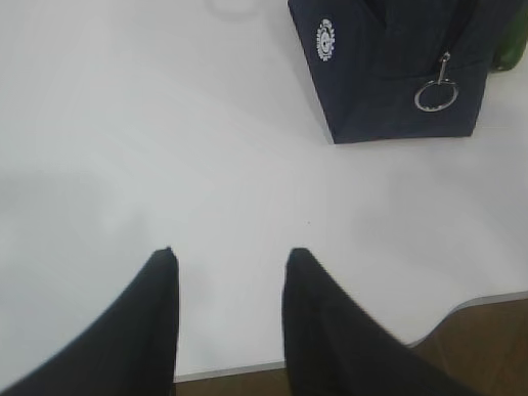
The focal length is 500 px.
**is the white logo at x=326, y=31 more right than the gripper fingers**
yes

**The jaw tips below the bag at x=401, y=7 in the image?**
yes

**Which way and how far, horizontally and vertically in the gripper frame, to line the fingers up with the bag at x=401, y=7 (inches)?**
right 4.6 in / up 1.7 in

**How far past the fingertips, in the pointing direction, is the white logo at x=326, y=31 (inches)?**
roughly 13.9 in

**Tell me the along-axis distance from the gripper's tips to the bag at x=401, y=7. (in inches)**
roughly 10.1 in

